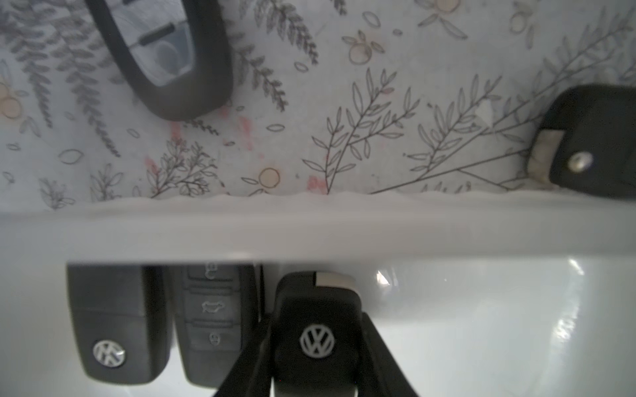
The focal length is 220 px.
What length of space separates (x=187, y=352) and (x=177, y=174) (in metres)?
0.07

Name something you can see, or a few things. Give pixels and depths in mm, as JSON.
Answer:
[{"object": "black car key", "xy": [317, 310], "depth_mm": 77}]

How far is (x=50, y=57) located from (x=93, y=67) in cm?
1.7

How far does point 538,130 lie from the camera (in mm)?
83

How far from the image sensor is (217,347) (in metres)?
0.09

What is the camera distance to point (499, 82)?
0.274ft

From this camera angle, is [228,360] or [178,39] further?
[228,360]

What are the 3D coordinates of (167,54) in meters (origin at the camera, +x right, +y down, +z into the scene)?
(-0.046, -0.042, 0.070)

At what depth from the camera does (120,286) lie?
84mm

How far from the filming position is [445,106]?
0.281 feet

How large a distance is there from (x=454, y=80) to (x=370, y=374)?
0.10 meters

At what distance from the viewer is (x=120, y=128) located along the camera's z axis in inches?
3.55

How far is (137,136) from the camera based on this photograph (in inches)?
3.56

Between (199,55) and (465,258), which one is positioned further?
(465,258)

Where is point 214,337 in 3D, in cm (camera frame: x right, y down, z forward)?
(-3.9, 5.1, 8.7)

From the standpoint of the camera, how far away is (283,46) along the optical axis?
0.270ft

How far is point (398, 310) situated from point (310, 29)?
4.50 inches

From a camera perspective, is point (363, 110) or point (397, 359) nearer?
point (363, 110)
